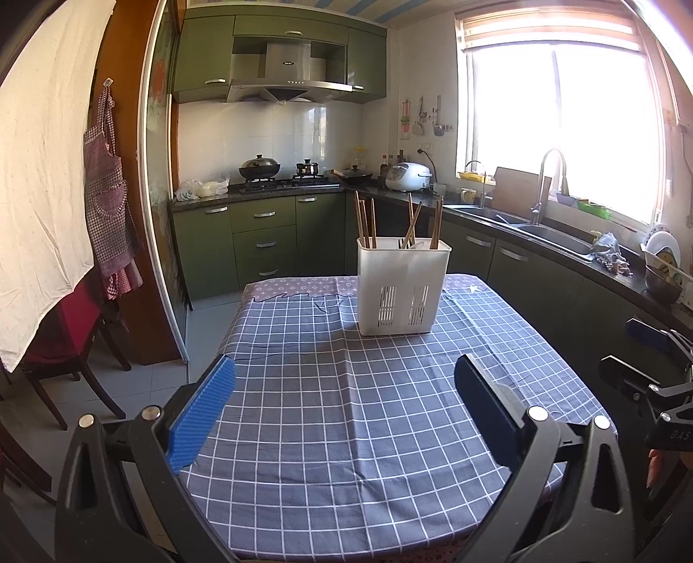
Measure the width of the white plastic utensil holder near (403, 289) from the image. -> 5.4 in
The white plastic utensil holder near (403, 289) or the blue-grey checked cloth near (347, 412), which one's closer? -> the blue-grey checked cloth
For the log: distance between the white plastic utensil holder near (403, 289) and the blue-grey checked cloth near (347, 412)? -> 8.1 in
